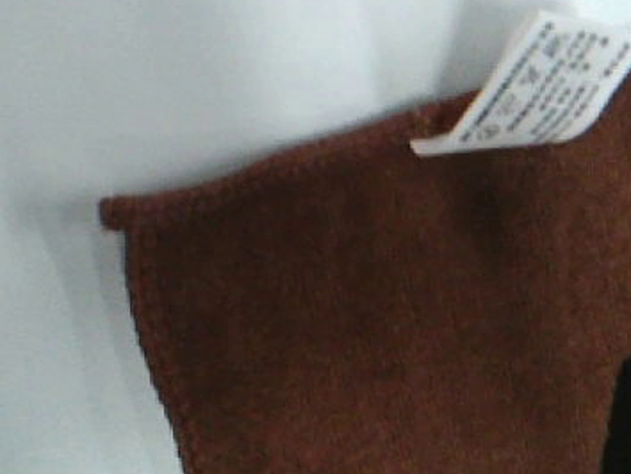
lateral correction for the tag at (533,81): 4 centimeters right.
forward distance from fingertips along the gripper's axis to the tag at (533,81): 3 centimeters.
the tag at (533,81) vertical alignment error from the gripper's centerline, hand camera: 4 centimeters up.
